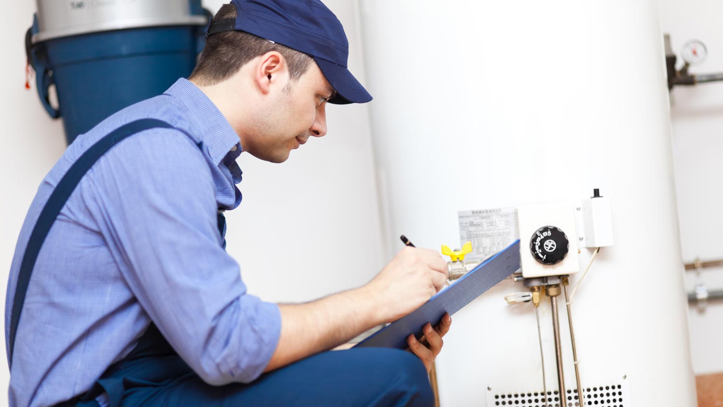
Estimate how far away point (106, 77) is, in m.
2.627
